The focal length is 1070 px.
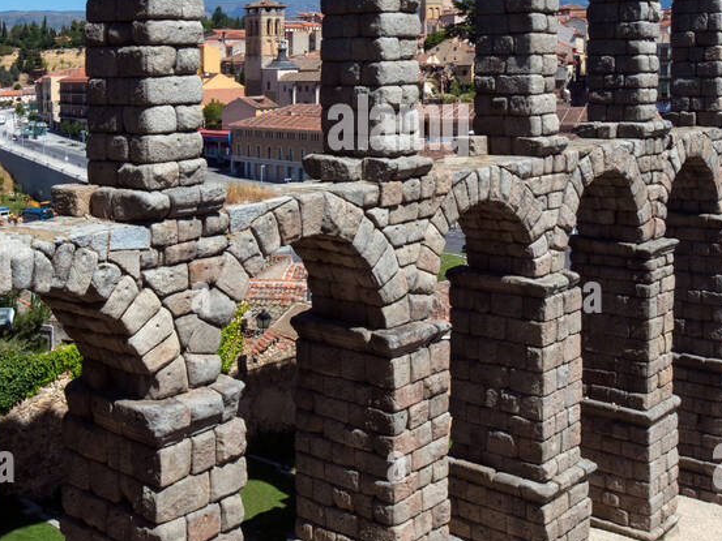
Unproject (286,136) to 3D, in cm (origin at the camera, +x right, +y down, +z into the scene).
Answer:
(-397, -726, 5710)

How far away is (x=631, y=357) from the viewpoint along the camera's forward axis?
1715 centimetres

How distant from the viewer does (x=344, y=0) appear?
488 inches

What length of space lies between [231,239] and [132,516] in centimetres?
282

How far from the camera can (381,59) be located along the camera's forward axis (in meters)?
12.2

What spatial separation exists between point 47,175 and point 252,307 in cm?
3777

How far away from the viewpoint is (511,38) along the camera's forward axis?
1430 centimetres

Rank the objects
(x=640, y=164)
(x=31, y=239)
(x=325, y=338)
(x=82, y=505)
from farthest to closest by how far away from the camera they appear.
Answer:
(x=640, y=164) → (x=325, y=338) → (x=82, y=505) → (x=31, y=239)

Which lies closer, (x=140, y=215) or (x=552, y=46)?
(x=140, y=215)

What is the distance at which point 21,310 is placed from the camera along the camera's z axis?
3383cm

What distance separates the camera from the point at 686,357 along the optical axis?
19307mm

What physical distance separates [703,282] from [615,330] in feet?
8.79

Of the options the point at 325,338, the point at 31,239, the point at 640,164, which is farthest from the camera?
the point at 640,164

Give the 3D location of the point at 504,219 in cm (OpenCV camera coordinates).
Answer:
(195, -70, 1440)

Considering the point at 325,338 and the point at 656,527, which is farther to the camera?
the point at 656,527

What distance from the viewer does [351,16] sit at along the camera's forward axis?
12.4 m

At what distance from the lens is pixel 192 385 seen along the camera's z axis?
10.6 metres

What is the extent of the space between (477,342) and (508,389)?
81 centimetres

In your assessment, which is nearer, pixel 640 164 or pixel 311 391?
pixel 311 391

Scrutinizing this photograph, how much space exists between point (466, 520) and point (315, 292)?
4.88m

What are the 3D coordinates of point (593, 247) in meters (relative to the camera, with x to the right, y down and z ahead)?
(3.75, -0.39, 17.09)

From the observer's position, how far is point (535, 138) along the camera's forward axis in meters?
14.3

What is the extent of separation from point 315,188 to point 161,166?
224cm
